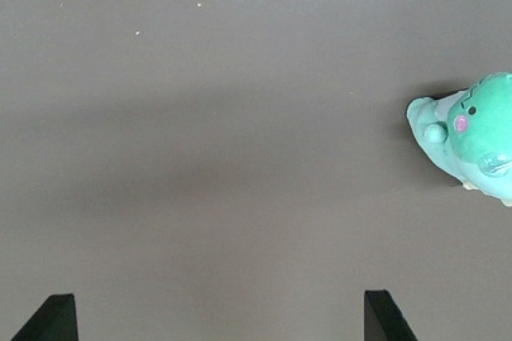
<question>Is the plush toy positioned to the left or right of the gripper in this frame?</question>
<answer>Right</answer>
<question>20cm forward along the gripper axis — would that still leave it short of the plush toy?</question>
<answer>Yes</answer>
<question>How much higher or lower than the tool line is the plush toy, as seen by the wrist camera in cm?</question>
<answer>1.6cm up</answer>
